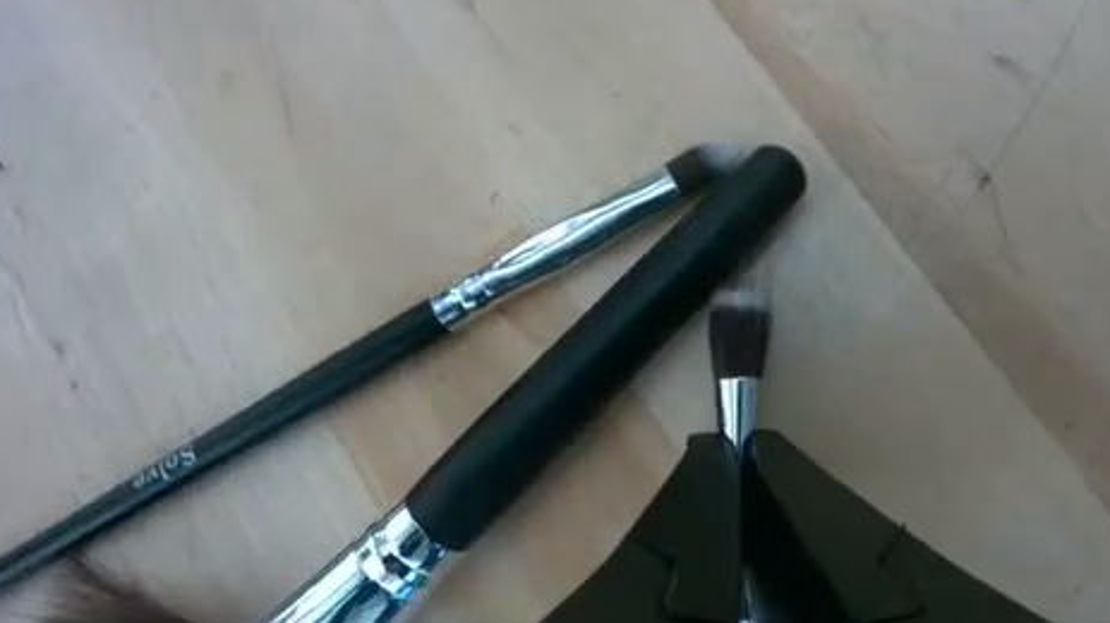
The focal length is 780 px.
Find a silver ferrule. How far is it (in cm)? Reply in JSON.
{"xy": [562, 245], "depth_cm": 10.4}
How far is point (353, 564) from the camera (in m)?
0.103
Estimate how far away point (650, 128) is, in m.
0.106
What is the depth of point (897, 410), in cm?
9.9
